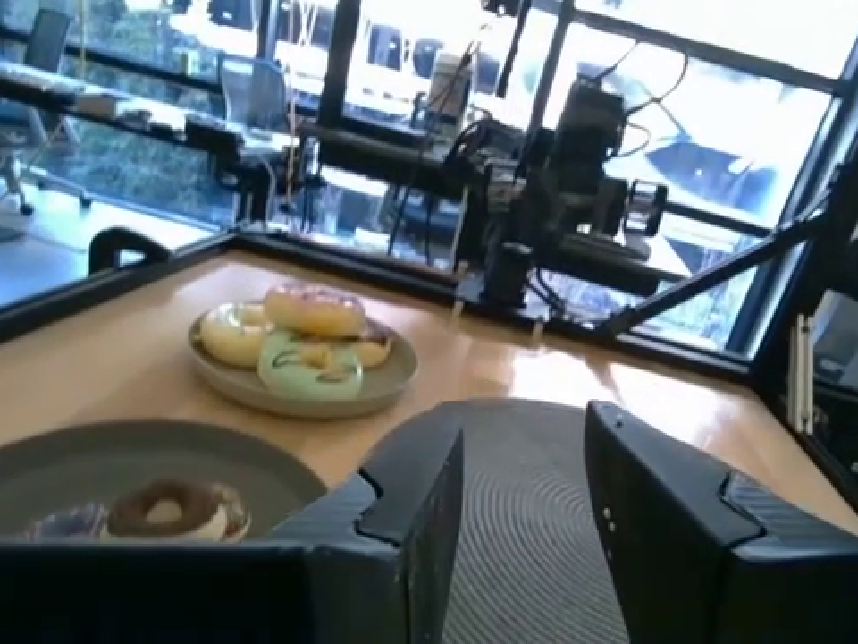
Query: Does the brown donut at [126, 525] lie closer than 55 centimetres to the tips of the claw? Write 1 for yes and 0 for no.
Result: 1
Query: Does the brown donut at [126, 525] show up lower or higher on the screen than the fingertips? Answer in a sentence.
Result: The brown donut at [126, 525] is lower in the image.
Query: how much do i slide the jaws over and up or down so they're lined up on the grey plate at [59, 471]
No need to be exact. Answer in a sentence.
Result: Move the gripper 24 centimetres left and 12 centimetres down.
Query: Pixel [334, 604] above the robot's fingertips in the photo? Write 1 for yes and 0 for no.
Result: 0.
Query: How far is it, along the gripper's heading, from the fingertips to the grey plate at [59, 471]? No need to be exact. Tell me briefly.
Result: About 17 centimetres.
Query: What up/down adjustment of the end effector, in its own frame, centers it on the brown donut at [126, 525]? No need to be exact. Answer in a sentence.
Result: In the end effector's frame, the vertical correction needed to align with the brown donut at [126, 525] is 12 centimetres down.
